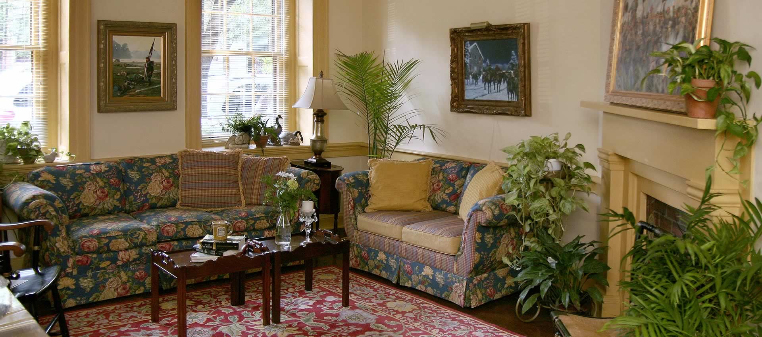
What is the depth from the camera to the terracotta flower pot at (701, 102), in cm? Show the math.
Edges: (702, 79), (702, 118)
Real span parallel to the image plane: about 15.3 cm
Apparent span = 118 - 79 = 39 px
Focal length: about 670 px
Distance from the camera = focal length * real span / apparent span = 670 * 15.3 / 39 = 262.8 cm
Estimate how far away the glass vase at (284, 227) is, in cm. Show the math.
Edges: (284, 212), (282, 246)
Real span parallel to the image plane: about 22.9 cm
Apparent span = sqrt((284 - 282)^2 + (246 - 212)^2) = 34 px
Distance from the camera = focal length * real span / apparent span = 670 * 22.9 / 34 = 451.3 cm
